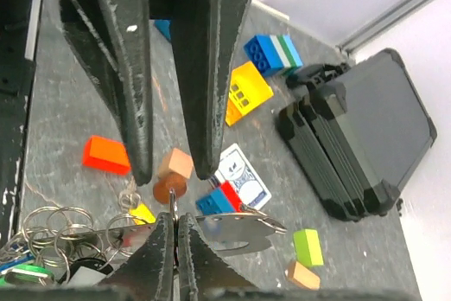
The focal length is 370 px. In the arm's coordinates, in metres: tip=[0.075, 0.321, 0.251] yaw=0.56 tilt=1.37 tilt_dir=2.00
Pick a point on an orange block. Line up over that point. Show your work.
Orange block: pixel (105, 154)
Going straight down, the gripper lands at: (34, 294)
Error right in the image ≈ 0.045 m
Error up in the image ≈ 0.143 m
Image right, in the arm's axes = (cos(yaw), sin(yaw)) = (cos(0.56), sin(0.56)) = (0.847, 0.531)
Image up, in the arm's axes = (-sin(yaw), cos(yaw)) = (-0.531, 0.847)
Move = error right × image right + error up × image up = 0.045 × (0.847, 0.531) + 0.143 × (-0.531, 0.847) = (-0.038, 0.145) m
Target = tip + move = (0.075, 0.321) + (-0.038, 0.145) = (0.037, 0.466) m
Length of the move = √((-0.038)² + 0.145²) = 0.150 m
Lined up already (within 0.02 m)? 0.150 ≥ 0.02, so no
